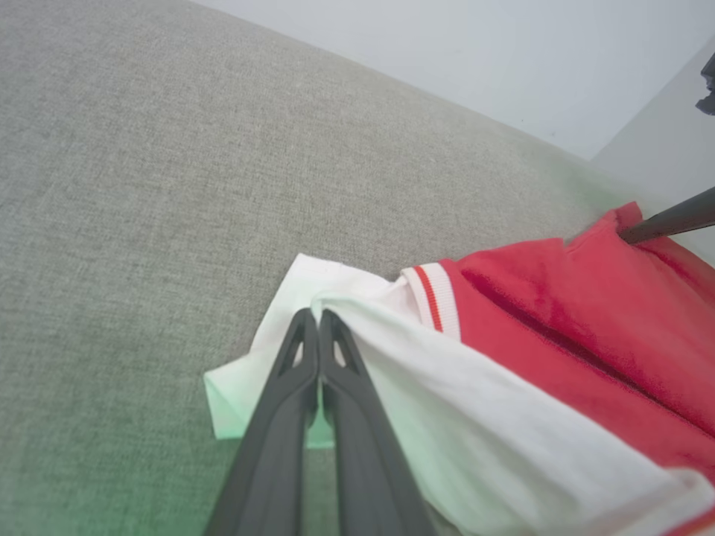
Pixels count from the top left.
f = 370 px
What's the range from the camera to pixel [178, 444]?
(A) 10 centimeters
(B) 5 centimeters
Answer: (A)
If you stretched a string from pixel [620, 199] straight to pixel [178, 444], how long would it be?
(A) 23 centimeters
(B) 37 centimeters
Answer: (B)
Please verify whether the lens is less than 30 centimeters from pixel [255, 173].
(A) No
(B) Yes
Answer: (B)
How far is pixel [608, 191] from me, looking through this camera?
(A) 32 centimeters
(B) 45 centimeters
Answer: (A)
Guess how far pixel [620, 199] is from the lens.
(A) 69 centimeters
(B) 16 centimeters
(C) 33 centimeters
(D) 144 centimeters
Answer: (C)
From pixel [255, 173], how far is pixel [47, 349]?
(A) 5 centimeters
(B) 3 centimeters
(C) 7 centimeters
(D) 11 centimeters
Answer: (D)
